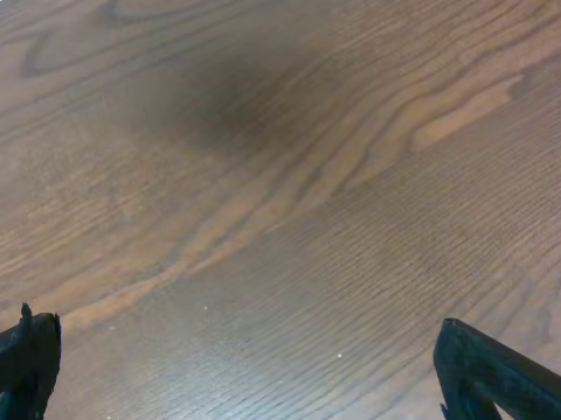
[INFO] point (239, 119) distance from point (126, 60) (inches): 5.1
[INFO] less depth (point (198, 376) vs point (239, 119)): point (198, 376)
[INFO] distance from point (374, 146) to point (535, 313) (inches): 7.2
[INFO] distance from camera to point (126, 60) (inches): 14.0
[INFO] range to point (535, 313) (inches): 12.4
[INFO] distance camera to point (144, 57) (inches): 14.0
